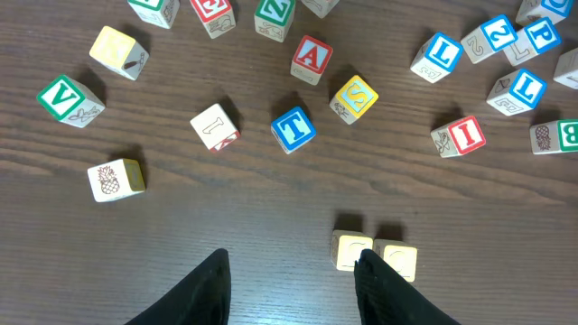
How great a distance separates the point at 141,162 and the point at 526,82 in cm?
37.5

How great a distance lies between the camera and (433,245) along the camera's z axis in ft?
0.955

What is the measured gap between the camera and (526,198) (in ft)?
0.990

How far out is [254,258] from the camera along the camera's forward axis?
278 mm

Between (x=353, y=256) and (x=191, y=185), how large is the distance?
0.163 m

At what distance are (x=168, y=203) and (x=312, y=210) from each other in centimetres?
13.6

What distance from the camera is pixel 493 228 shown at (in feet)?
0.974

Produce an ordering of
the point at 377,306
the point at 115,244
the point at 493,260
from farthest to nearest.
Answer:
the point at 493,260 > the point at 115,244 > the point at 377,306

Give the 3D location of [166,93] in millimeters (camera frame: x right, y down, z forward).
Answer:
(-120, -67, 283)

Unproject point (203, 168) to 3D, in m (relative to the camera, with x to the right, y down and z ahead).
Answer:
(-0.083, 0.005, 0.280)

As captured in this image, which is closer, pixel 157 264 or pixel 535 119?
pixel 157 264

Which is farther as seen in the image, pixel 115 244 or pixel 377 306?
pixel 115 244

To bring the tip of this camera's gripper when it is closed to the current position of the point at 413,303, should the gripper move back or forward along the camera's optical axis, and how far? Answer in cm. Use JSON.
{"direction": "back", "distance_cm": 3.4}

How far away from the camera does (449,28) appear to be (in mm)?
309

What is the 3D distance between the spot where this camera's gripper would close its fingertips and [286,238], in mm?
190

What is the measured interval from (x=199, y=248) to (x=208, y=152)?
0.300 feet

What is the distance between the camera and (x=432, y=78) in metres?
0.296

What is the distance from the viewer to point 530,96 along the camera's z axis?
0.277 metres

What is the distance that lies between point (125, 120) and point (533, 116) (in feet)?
1.368

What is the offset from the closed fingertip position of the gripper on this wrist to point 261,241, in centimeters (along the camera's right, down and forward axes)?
(-2.7, 4.1, 18.4)

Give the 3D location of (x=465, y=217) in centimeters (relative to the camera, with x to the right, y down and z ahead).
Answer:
(17.7, 5.5, 29.6)

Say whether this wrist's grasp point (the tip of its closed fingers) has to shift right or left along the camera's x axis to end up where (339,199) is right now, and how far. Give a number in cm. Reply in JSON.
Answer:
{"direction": "right", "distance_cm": 4.8}

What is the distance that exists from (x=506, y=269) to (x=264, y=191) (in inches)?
10.14

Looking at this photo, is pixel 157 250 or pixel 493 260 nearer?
pixel 157 250

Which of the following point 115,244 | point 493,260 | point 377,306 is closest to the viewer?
point 377,306

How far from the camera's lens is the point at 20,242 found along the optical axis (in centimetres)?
26.4

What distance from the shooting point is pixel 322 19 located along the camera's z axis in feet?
0.983
